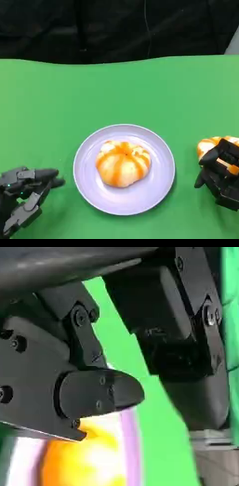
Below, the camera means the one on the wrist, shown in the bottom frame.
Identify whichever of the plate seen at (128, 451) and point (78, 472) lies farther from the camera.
the plate seen at (128, 451)
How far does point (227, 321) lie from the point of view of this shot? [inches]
approx. 35.8 in
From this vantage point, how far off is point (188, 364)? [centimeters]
approx. 14.5 cm
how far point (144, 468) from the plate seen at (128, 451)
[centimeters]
approx. 9.8 cm
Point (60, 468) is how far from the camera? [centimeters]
approx. 25.4 cm
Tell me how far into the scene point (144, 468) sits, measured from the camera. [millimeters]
approx. 463 mm
